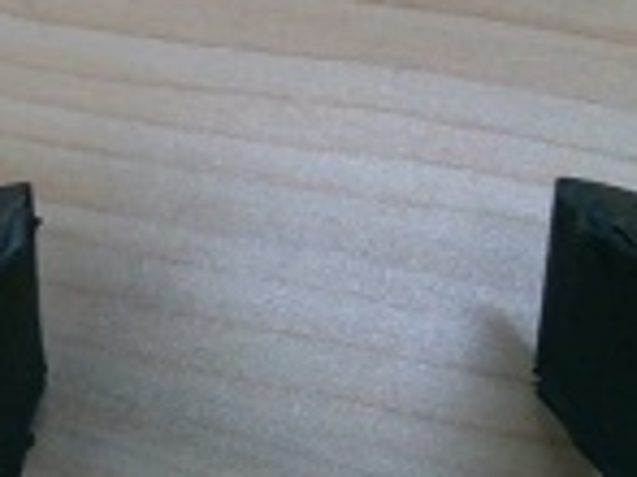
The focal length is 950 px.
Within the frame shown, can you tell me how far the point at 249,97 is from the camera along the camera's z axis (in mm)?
129

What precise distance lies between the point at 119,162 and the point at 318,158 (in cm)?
2.6

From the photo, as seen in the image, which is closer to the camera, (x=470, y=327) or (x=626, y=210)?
(x=626, y=210)

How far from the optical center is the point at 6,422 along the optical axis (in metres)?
0.08

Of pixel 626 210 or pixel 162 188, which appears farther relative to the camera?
pixel 162 188

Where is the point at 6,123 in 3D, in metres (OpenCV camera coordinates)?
(-0.042, -0.016, 0.123)

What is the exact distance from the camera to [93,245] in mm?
116

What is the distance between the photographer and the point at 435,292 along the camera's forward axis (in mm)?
119

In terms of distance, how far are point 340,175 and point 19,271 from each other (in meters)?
0.05

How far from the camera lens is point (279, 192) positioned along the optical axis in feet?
0.40

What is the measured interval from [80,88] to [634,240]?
0.08m

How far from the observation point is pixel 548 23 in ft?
0.46

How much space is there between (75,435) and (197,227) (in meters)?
0.03

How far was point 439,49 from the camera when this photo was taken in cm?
13.7

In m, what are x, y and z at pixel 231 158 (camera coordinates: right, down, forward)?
(-0.012, -0.011, 0.124)

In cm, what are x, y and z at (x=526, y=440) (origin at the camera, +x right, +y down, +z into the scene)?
(2.3, 2.3, 11.1)

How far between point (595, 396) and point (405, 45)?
2.60 inches

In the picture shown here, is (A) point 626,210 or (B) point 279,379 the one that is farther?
(B) point 279,379

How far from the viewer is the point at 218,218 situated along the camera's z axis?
12.0cm

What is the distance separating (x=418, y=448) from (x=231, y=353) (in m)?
0.02

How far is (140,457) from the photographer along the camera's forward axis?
0.344 feet
